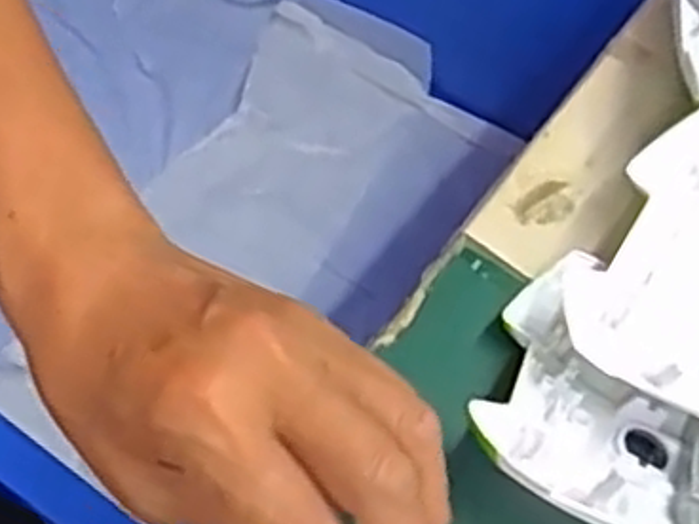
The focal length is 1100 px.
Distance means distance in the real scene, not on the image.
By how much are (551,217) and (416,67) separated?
19.33 inches

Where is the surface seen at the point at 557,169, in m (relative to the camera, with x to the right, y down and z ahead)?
(0.075, -0.033, 0.403)

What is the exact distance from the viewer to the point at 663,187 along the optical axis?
0.367m

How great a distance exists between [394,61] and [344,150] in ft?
0.281

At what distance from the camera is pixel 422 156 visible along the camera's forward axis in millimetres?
845

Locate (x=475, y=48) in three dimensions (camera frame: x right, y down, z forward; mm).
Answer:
(93, -158, 828)

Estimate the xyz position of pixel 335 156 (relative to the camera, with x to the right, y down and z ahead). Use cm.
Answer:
(-1.1, -8.0, 84.1)

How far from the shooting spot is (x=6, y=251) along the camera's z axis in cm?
31.0

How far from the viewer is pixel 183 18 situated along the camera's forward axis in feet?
2.946

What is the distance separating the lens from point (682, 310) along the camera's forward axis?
355 millimetres

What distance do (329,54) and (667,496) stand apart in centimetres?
60.0

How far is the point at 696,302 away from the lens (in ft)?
1.169

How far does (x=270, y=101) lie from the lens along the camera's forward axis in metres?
0.859

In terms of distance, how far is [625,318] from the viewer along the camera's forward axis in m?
0.352

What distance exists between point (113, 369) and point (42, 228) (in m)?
0.053

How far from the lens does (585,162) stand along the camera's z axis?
1.326 ft
